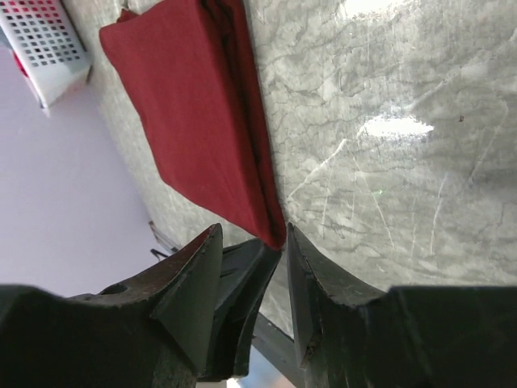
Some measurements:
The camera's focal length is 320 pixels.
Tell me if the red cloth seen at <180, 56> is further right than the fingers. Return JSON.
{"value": false}
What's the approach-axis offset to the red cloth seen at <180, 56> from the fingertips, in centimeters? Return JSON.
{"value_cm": 16.5}
